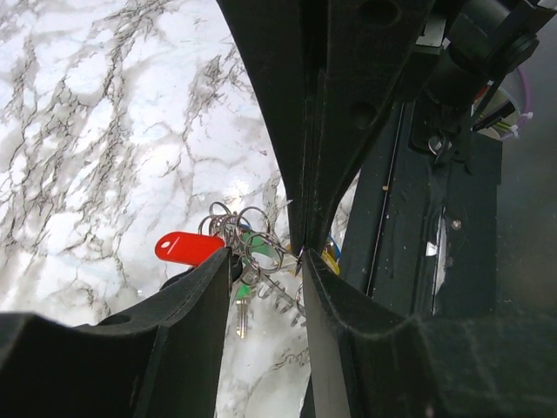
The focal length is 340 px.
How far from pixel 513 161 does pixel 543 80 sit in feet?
0.55

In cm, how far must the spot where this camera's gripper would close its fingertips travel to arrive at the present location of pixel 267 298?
17.6

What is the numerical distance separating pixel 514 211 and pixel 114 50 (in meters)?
0.51

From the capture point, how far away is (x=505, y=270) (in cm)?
35.2

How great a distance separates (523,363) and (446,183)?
0.40 meters

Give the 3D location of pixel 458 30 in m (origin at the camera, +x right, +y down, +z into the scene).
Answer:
(0.179, -0.185, 0.340)

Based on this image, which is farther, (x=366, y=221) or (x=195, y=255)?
(x=366, y=221)

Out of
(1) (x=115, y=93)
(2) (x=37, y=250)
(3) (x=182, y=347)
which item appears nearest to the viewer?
(3) (x=182, y=347)

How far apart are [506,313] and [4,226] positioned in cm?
48.7

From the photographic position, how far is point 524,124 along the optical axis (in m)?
0.44

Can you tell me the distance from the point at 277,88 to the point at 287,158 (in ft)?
0.09

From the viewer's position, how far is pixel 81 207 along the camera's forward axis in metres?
0.33

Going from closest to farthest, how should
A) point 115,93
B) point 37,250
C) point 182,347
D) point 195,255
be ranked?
point 182,347
point 195,255
point 37,250
point 115,93

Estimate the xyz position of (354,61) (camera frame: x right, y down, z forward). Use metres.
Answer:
(0.019, -0.038, 0.085)

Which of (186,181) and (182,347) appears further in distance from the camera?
(186,181)

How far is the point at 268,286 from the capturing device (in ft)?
1.05

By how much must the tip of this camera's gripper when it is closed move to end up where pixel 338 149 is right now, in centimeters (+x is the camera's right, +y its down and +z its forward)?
(2.5, -4.0, -3.8)

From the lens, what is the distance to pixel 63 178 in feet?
1.11

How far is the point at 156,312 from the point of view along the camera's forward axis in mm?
79

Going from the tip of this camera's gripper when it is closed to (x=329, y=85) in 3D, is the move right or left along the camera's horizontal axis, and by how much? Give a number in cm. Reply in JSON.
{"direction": "right", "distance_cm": 2.0}

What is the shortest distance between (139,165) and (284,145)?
0.28 metres

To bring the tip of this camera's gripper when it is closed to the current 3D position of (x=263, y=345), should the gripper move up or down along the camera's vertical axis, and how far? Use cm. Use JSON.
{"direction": "down", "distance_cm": 9.7}

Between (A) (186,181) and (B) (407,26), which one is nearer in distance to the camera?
(B) (407,26)

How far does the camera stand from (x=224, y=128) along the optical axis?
38.5 cm

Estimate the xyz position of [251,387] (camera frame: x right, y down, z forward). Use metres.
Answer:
(-0.025, 0.146, 0.283)

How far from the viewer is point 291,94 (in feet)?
0.33

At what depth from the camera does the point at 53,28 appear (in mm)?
415
